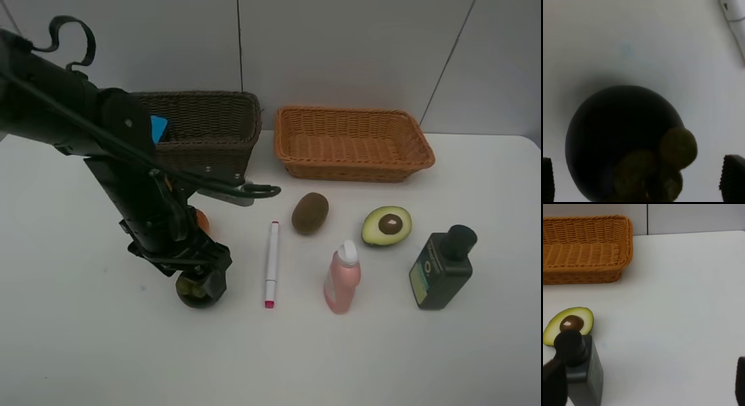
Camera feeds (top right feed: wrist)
The distance separating the white marker located at (743, 30) from the fingertips is 108 millimetres.
